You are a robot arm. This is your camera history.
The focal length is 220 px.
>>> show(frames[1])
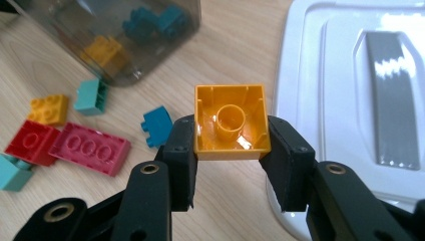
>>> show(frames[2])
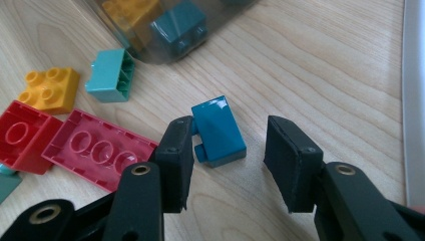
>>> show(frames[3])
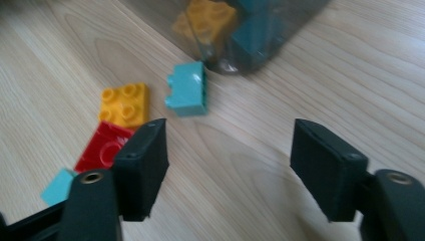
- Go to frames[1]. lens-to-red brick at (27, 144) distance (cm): 18
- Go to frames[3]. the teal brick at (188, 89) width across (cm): 2
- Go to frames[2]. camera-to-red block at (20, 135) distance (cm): 12
